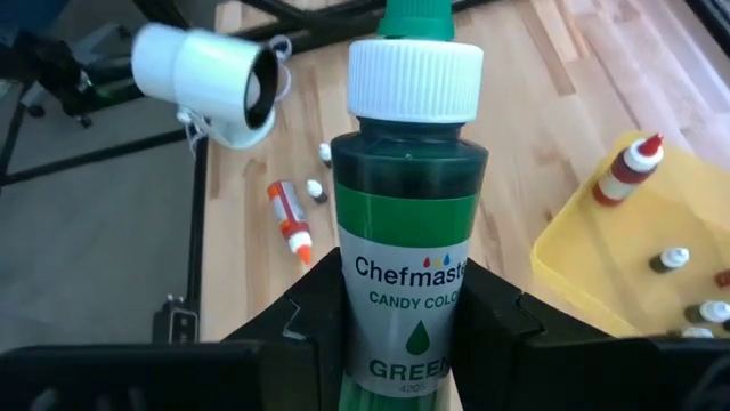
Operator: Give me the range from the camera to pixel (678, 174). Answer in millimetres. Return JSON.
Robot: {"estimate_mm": 400}
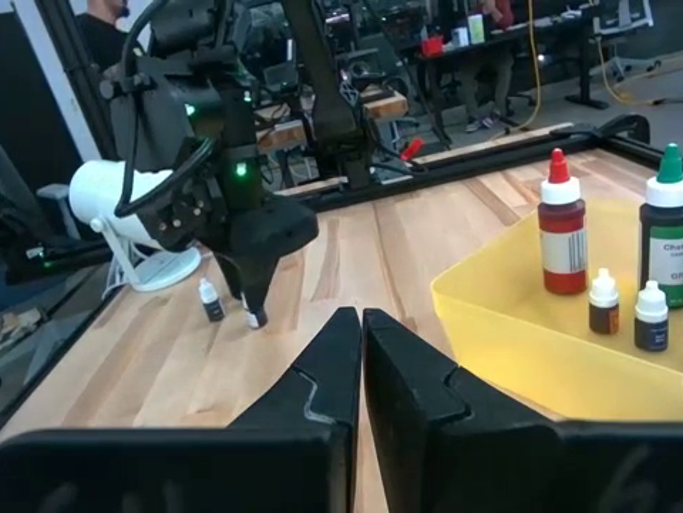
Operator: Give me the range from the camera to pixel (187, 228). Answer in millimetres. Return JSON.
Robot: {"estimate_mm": 373}
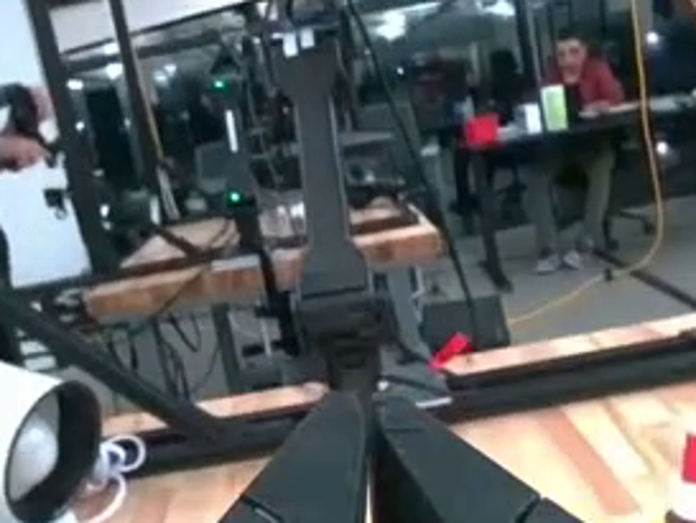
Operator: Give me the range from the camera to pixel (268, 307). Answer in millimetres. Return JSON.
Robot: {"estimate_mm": 1768}
